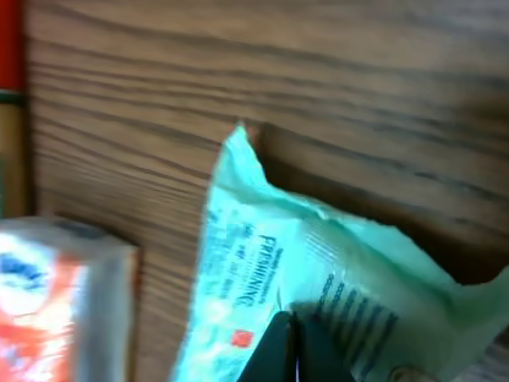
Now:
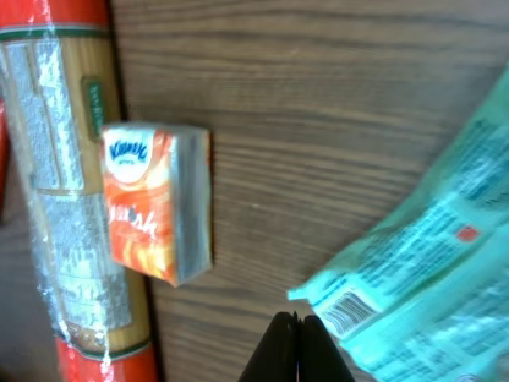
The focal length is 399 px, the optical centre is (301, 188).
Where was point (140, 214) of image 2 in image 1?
[28, 359]
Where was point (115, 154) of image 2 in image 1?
[1, 270]
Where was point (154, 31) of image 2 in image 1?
[79, 105]
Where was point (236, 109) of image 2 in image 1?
[175, 227]
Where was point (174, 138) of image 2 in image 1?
[83, 267]
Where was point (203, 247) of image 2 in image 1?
out of view
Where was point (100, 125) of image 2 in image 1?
out of view
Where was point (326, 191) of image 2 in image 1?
hidden
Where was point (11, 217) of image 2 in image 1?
out of view
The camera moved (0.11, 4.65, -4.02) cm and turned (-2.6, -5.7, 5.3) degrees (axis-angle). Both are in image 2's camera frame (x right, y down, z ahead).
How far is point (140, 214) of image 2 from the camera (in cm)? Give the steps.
In image 1: (28, 359)
Lens distortion: small
With the camera's turn undone = (28, 359) rotated by (2.6, 5.7, -5.3) degrees = (101, 350)
Parallax in y = 350 − 214 = 136 px
Pixels from centre = 350 − 188 = 162 px
Depth = (focal length × move down − pixels from centre × move ahead) ÷ parallax = (399 × 4.65 − 162 × (-4.02)) ÷ 136 = (1855.35 − (-651.24)) ÷ 136 = 2506.59 ÷ 136 = 18.4 cm
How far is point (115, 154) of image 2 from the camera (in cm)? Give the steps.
In image 1: (1, 270)
Lens distortion: small
With the camera's turn undone = (1, 270) rotated by (2.6, 5.7, -5.3) degrees = (68, 270)
Parallax in y = 270 − 154 = 116 px
Pixels from centre = 270 − 188 = 82 px
Depth = (focal length × move down − pixels from centre × move ahead) ÷ parallax = (399 × 4.65 − 82 × (-4.02)) ÷ 116 = (1855.35 − (-329.64)) ÷ 116 = 2184.99 ÷ 116 = 18.8 cm
